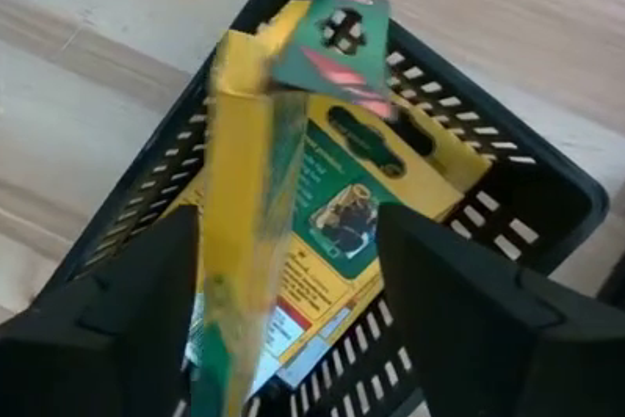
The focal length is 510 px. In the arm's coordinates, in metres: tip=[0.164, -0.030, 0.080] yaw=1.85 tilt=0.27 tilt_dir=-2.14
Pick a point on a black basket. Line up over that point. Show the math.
Black basket: pixel (530, 210)
Going straight down, the gripper lands at: (319, 168)
Gap right in the image ≈ 0.065 m
Gap up in the image ≈ -0.007 m
Image right, in the arm's axes = (cos(yaw), sin(yaw)) = (cos(1.85), sin(1.85)) = (-0.276, 0.961)
Image up, in the arm's axes = (-sin(yaw), cos(yaw)) = (-0.961, -0.276)
Move = gap right * image right + gap up * image up = 0.065 * (-0.276, 0.961) + (-0.007) * (-0.961, -0.276) = (-0.011, 0.064) m
Target = tip + move = (0.164, -0.030) + (-0.011, 0.064) = (0.153, 0.034) m
Length of the move = sqrt((-0.011)^2 + 0.064^2) = 0.065 m
Lined up to begin with (within 0.02 m)? 0.065 >= 0.02, so no
